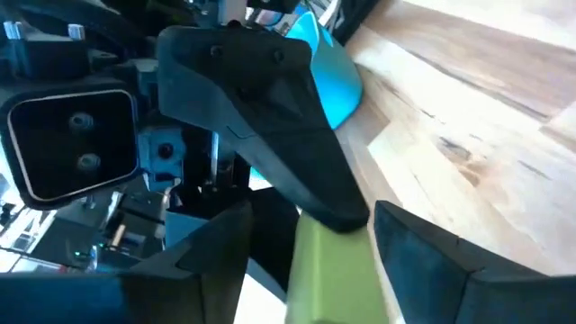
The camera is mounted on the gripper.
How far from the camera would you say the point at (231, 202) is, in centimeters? About 13.0 centimeters.
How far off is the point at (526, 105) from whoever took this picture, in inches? About 6.7 inches.
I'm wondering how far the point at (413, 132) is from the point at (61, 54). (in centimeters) About 22.5 centimeters.
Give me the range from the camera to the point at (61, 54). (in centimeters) About 10.5 centimeters.
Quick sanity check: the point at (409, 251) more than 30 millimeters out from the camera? Yes.
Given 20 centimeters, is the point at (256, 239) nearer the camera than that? Yes.
